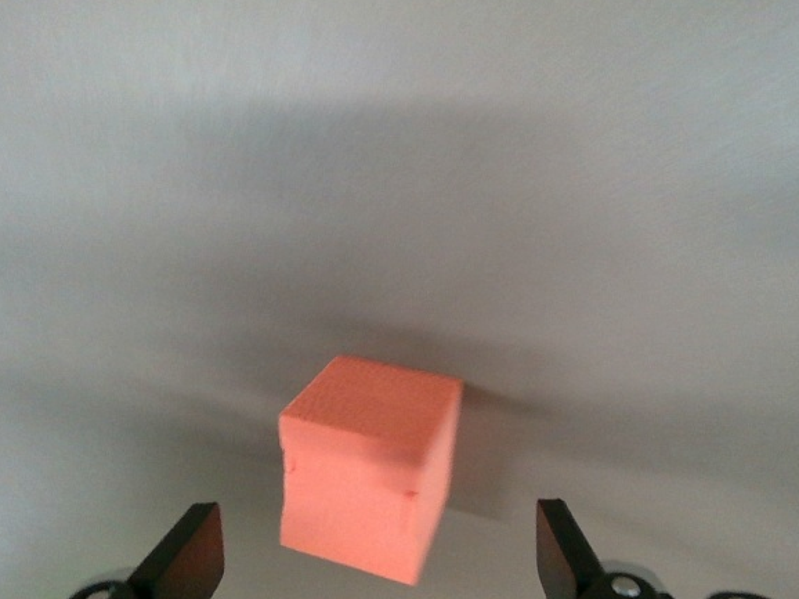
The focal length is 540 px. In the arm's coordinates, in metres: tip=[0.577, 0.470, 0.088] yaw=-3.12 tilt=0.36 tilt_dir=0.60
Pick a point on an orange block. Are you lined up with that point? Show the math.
Orange block: pixel (367, 433)
Where the gripper would land: (406, 462)
Gap right in the picture ≈ -0.016 m
Gap up in the picture ≈ 0.007 m
Picture right, in the arm's axes = (cos(yaw), sin(yaw)) = (cos(-3.12), sin(-3.12)) = (-1.000, -0.022)
Picture up, in the arm's axes = (-sin(yaw), cos(yaw)) = (0.022, -1.000)
Move = gap right × picture right + gap up × picture up = -0.016 × (-1.000, -0.022) + 0.007 × (0.022, -1.000) = (0.016, -0.007) m
Target = tip + move = (0.577, 0.470) + (0.016, -0.007) = (0.593, 0.463) m
Length of the move = √(0.016² + (-0.007)²) = 0.017 m
Lined up (within 0.02 m)? 0.017 < 0.02, so yes
